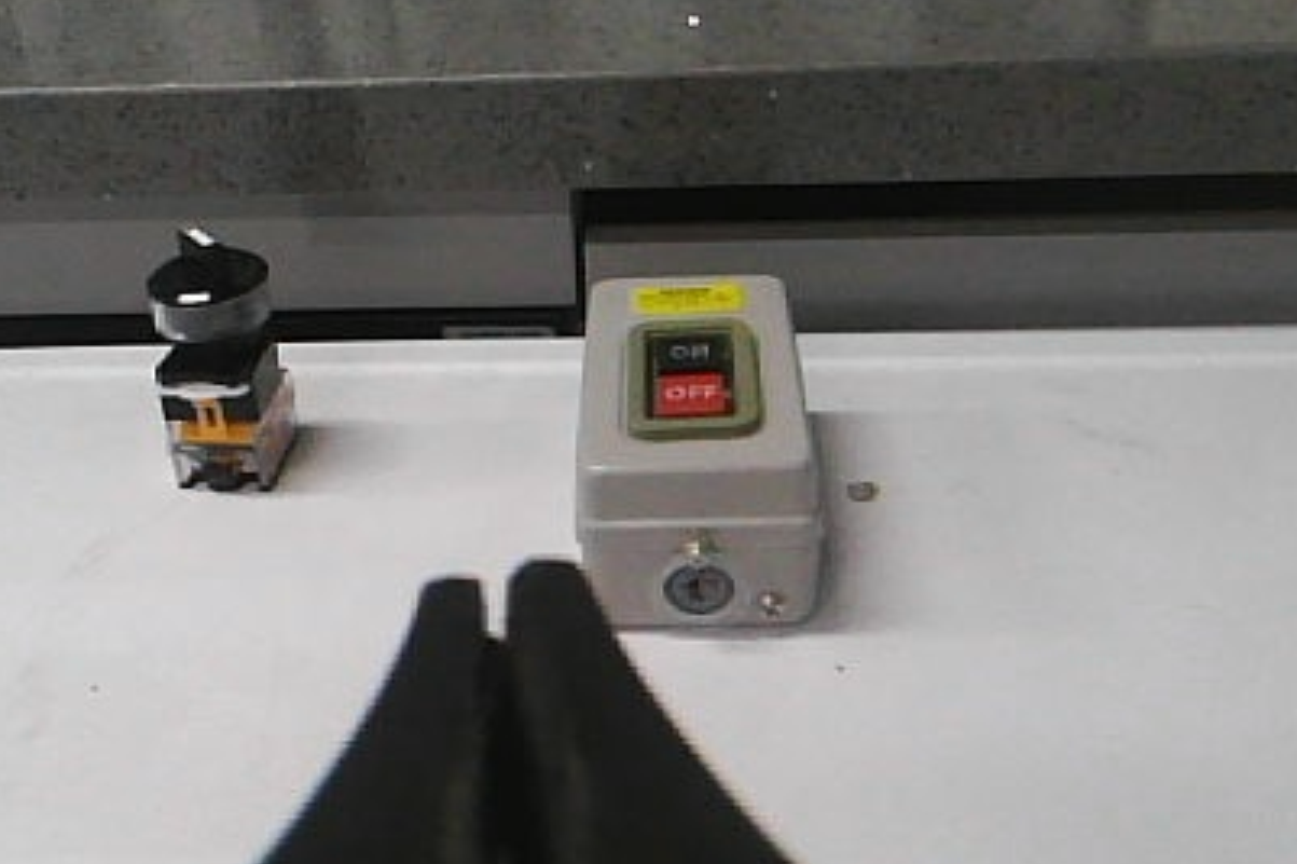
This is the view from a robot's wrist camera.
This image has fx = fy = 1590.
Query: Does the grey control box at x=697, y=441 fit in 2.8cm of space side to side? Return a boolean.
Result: false
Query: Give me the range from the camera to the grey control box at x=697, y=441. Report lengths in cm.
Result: 38.4
